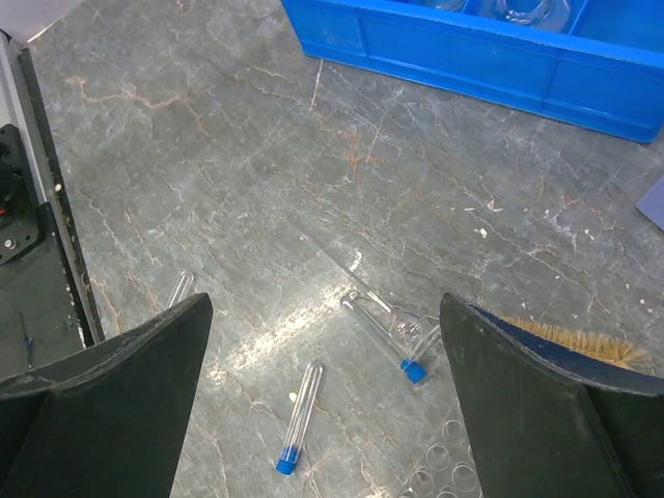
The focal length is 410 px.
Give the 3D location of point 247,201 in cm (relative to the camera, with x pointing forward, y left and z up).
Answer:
(39.9, 8.1, 4.7)

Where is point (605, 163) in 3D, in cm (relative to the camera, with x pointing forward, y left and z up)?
(31.9, -21.8, 6.9)

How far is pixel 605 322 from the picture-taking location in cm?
28.5

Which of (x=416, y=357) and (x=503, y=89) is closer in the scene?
(x=416, y=357)

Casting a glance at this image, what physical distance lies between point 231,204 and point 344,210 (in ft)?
0.383

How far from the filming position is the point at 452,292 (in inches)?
12.58

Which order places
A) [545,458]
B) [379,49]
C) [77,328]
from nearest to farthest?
[545,458] < [379,49] < [77,328]

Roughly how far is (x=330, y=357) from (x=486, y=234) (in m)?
0.160

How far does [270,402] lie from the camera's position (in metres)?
0.332

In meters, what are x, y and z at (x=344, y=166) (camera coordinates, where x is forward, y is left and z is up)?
(0.381, -0.014, 0.078)

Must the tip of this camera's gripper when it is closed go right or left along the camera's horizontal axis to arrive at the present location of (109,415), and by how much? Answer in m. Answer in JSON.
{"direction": "left", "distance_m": 0.043}

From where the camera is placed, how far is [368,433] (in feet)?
1.000

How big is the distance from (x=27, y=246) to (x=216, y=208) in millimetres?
232

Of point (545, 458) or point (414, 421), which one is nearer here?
point (545, 458)

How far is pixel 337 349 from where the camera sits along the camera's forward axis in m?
0.330

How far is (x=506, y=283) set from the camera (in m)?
0.311

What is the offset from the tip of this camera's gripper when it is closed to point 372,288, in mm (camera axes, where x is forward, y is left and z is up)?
(189, -38, -12)

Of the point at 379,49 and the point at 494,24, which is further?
the point at 379,49

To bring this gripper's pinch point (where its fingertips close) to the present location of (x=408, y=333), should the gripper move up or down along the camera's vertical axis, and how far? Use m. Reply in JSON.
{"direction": "down", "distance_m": 0.045}

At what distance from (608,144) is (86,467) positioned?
0.386m

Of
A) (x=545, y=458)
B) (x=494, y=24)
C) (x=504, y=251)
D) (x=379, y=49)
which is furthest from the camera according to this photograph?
(x=379, y=49)

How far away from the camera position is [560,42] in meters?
0.267

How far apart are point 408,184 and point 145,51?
393 mm

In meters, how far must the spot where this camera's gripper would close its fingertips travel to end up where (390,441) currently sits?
0.198

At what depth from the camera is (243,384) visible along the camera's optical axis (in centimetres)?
34.3

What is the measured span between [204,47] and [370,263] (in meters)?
0.344

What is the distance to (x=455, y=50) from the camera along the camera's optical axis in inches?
12.83
